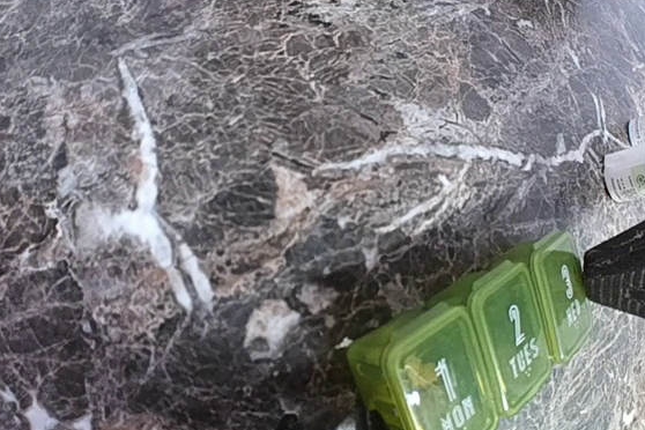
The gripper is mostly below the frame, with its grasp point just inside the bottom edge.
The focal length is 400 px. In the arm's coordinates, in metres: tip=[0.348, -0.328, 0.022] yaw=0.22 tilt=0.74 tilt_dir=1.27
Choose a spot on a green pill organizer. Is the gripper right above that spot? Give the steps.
Green pill organizer: at (460, 363)
Spot straight below the gripper: (332, 428)
Error right in the image ≈ 0.026 m
Error up in the image ≈ 0.018 m
Image right, in the arm's axes = (cos(yaw), sin(yaw)) = (cos(0.22), sin(0.22)) = (0.976, 0.218)
Image up, in the arm's axes = (-sin(yaw), cos(yaw)) = (-0.218, 0.976)
Move = error right × image right + error up × image up = 0.026 × (0.976, 0.218) + 0.018 × (-0.218, 0.976) = (0.021, 0.023) m
Target = tip + move = (0.348, -0.328) + (0.021, 0.023) = (0.369, -0.305) m
Length of the move = √(0.021² + 0.023²) = 0.031 m
Lined up (within 0.02 m)? 0.031 ≥ 0.02, so no
